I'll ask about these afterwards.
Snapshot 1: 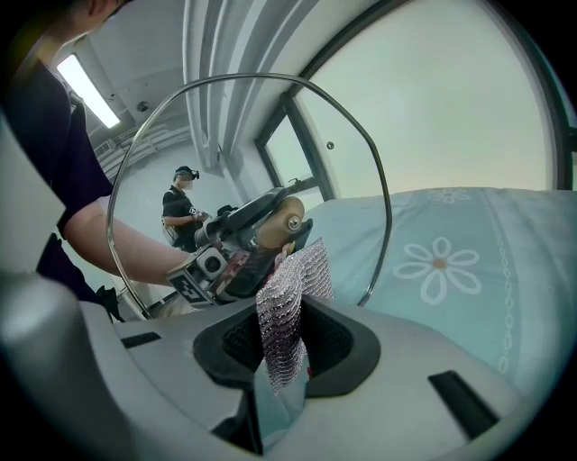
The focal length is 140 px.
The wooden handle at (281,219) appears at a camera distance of 14.2 cm.
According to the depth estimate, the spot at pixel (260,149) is 187.1 cm from the camera.
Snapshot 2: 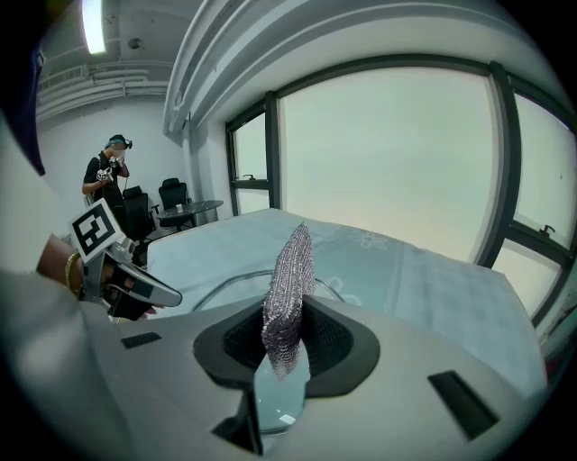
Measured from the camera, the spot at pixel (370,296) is 25.1 cm away.
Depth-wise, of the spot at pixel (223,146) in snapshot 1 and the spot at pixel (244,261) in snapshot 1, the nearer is the spot at pixel (244,261) in snapshot 1.
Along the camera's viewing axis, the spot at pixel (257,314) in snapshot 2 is 7.3 cm out.
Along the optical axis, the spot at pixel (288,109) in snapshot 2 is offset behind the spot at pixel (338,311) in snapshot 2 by 92.1 cm.
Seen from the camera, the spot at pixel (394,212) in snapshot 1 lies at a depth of 37.0 cm.
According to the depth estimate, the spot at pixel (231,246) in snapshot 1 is 17.3 cm from the camera.
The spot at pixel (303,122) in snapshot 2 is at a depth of 94.3 cm.
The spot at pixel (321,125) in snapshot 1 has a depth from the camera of 99.3 cm.
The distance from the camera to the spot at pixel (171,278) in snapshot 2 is 29.8 cm.
